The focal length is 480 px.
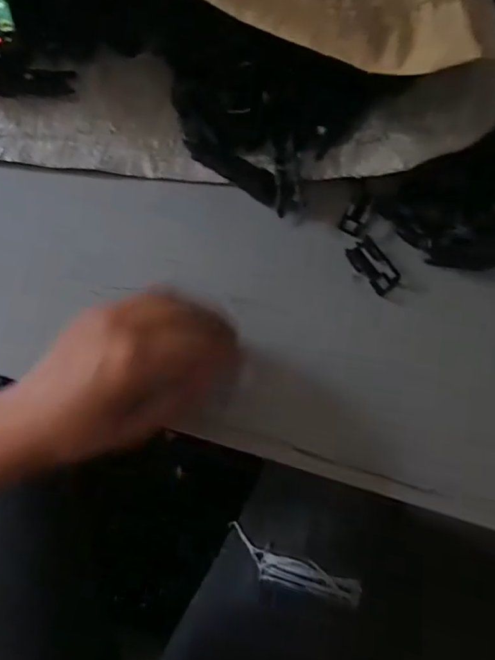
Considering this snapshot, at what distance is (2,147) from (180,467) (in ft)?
1.19

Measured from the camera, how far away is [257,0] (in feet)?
0.83

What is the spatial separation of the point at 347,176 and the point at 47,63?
24.8 centimetres

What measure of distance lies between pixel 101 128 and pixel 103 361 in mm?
210

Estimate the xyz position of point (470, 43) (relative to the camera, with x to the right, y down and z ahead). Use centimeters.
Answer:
(9.4, -12.5, 21.9)

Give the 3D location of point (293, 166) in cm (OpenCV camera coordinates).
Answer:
(2.9, -11.9, 35.1)

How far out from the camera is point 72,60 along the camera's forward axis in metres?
0.35

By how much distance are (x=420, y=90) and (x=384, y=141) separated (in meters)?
0.04

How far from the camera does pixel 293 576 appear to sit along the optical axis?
417mm

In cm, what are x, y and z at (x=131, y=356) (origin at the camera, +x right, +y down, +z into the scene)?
(-6.0, 1.3, 23.6)

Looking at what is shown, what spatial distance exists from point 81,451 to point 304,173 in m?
0.24

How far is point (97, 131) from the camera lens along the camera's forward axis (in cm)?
35.0

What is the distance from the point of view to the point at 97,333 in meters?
0.24

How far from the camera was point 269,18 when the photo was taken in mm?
248

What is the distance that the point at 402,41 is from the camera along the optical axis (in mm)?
232

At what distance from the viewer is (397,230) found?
37.7cm

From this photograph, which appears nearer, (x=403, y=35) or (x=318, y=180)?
(x=403, y=35)

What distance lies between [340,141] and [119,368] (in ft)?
0.77

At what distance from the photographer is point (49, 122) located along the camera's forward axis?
13.61 inches

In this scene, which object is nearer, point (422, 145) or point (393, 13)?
point (393, 13)

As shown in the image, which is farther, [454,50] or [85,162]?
[85,162]
